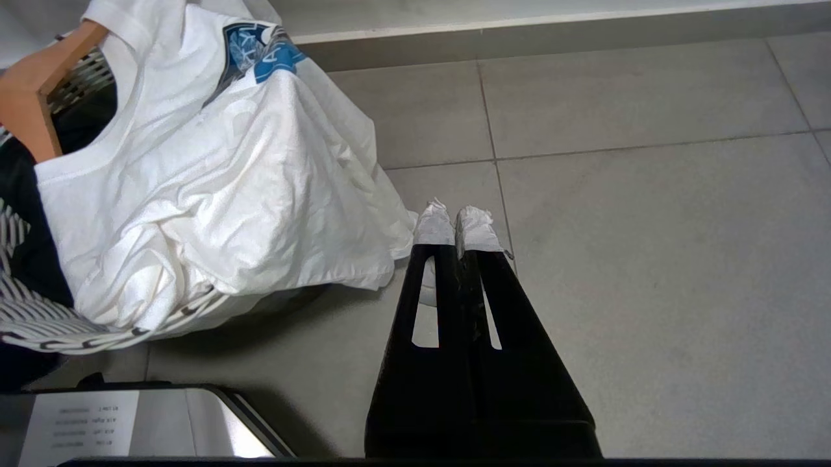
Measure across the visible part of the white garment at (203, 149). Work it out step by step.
Physical size ≈ 33.7 cm
Edges: (38, 180), (369, 119)
Size in the image = √((369 − 38)² + (180 − 119)²) = 337 px
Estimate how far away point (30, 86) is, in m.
0.435
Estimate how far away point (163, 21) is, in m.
0.457
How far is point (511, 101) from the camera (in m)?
0.838
